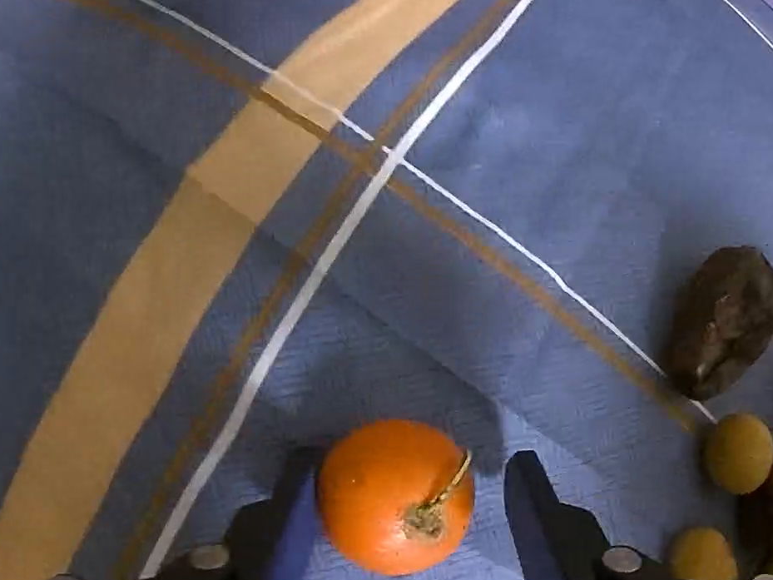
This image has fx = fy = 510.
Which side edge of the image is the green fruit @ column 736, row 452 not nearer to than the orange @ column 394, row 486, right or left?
left
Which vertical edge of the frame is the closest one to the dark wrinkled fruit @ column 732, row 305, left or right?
right
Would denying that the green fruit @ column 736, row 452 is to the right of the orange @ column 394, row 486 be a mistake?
yes
